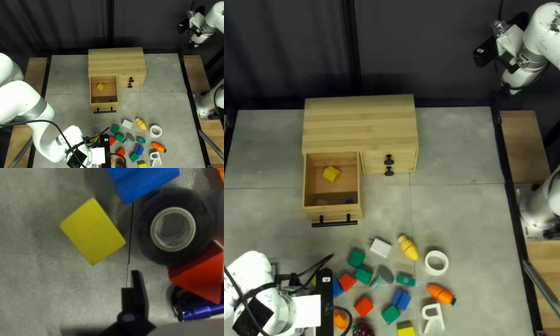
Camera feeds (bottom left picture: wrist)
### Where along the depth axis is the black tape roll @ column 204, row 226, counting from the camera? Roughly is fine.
Roughly 6 inches.

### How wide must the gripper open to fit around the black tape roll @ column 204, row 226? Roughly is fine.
2 inches

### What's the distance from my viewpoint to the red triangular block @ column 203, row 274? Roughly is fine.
About 6 inches.

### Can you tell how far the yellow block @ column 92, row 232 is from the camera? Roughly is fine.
Around 6 inches.

